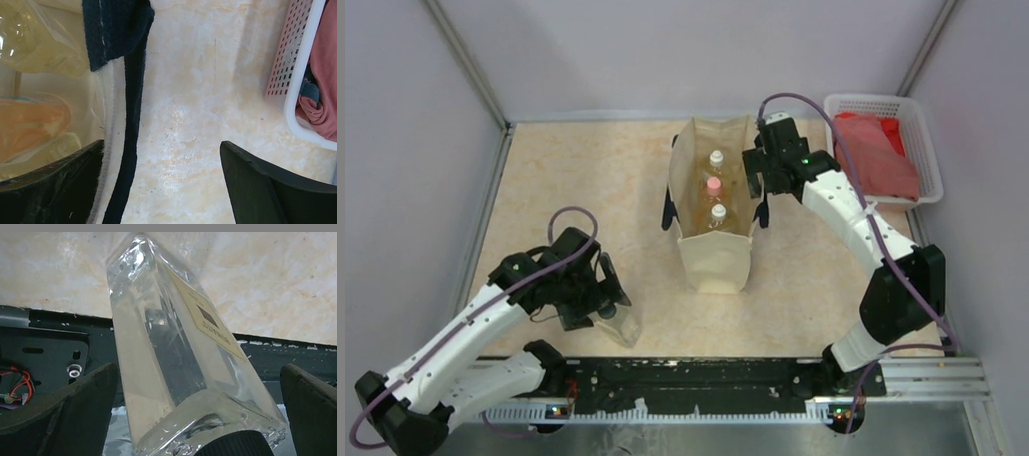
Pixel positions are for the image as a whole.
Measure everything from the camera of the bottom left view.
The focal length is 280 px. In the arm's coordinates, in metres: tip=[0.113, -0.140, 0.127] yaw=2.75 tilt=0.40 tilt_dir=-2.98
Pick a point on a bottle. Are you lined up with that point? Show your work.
Bottle: pixel (169, 349)
Spot straight below the gripper: (199, 371)
Error right in the picture ~ -0.015 m
Error up in the picture ~ 0.021 m
Picture right, in the arm's axes = (cos(yaw), sin(yaw)) = (cos(2.75), sin(2.75)) = (-0.924, 0.382)
Picture up, in the arm's axes = (-sin(yaw), cos(yaw)) = (-0.382, -0.924)
Move = error right * picture right + error up * picture up = -0.015 * (-0.924, 0.382) + 0.021 * (-0.382, -0.924) = (0.006, -0.025) m
New position = tip + move = (0.113, -0.140) + (0.006, -0.025) = (0.119, -0.165) m
Length of the move = sqrt(0.006**2 + (-0.025)**2) = 0.026 m
Lined up (within 0.02 m)? 0.026 >= 0.02, so no
